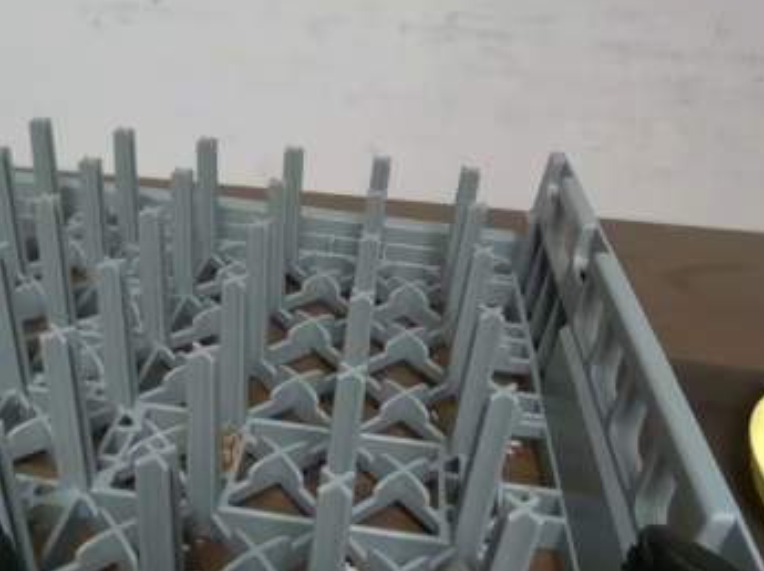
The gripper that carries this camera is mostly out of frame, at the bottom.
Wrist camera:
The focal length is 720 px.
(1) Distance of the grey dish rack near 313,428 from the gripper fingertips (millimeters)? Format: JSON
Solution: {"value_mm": 245}
